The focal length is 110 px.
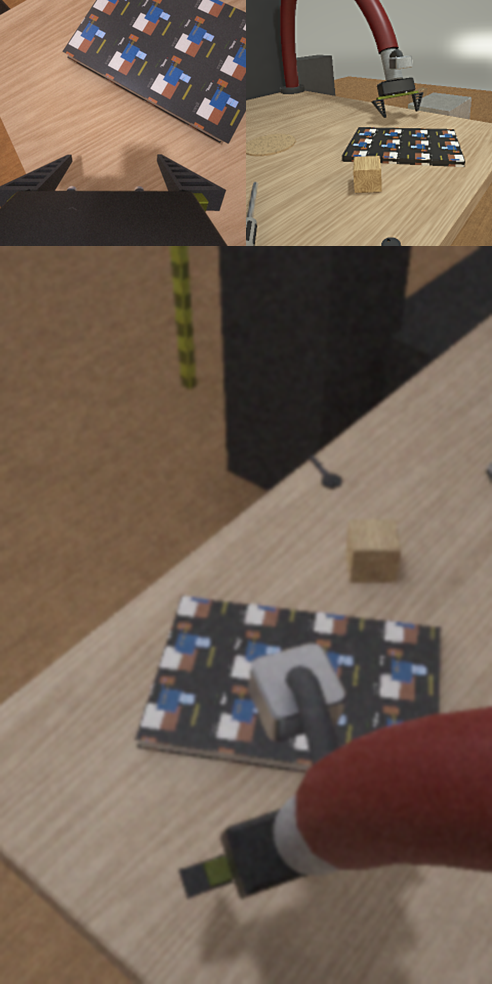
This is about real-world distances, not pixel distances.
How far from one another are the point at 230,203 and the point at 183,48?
169 mm

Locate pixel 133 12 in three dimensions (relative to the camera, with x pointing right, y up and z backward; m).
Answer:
(0.012, 0.126, -0.128)

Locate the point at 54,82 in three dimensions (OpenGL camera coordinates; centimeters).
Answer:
(-8.3, 5.0, -13.6)

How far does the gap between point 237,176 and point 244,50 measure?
0.13m

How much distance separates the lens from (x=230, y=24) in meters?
0.12

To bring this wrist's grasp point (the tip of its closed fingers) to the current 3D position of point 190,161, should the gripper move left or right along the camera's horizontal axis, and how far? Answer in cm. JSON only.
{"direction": "right", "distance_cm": 8.0}

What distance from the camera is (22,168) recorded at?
3.489ft

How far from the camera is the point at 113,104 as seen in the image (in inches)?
5.16

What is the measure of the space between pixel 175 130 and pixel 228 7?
14.8 cm

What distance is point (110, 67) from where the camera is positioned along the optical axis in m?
0.12

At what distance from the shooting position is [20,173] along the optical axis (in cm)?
105.9

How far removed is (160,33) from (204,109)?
0.313 feet

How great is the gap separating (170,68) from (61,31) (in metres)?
0.14

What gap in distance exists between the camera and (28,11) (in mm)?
147

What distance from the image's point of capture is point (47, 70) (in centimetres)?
13.8

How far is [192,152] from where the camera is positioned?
0.12m

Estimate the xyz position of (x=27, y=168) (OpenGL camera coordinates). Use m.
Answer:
(-0.109, -0.052, -0.128)

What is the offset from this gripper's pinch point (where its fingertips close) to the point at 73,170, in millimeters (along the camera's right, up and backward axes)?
(-46, -20, -19)

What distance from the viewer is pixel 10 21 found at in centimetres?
14.7

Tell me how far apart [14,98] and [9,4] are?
201.8cm
